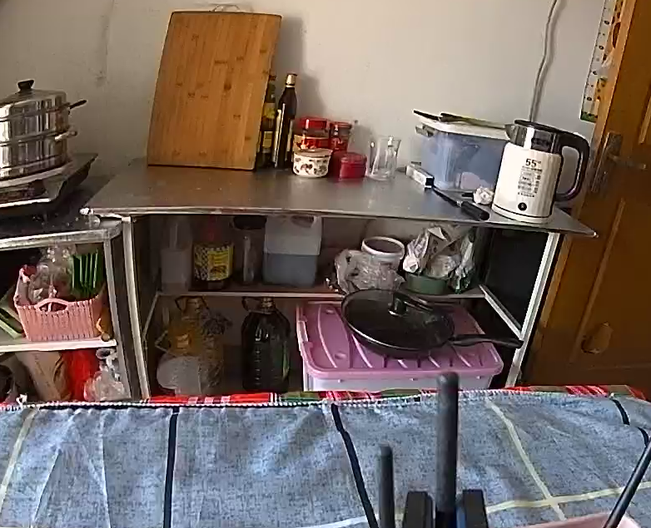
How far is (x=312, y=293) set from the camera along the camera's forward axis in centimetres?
146.7

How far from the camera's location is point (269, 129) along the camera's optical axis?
1408 mm

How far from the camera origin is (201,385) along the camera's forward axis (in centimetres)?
142.5

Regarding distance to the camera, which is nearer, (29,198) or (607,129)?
(29,198)

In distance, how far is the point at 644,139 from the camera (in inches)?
47.99

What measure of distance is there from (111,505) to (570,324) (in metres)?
1.425

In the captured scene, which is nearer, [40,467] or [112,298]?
[40,467]

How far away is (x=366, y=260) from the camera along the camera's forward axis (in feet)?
4.861

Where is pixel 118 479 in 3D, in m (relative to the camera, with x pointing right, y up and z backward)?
(-0.186, -0.170, -0.388)

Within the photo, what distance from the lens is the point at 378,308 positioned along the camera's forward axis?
1359mm

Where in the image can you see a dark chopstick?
[638,476]

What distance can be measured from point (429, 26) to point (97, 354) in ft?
4.251

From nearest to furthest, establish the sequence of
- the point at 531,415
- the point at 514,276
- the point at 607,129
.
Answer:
the point at 531,415
the point at 607,129
the point at 514,276

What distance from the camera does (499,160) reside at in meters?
1.312

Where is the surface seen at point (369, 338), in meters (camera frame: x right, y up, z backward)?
(0.107, -0.182, -1.251)

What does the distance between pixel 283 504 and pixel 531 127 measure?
1.035 metres

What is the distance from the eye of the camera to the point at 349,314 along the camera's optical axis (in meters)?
1.327

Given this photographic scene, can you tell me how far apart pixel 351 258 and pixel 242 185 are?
0.419 metres
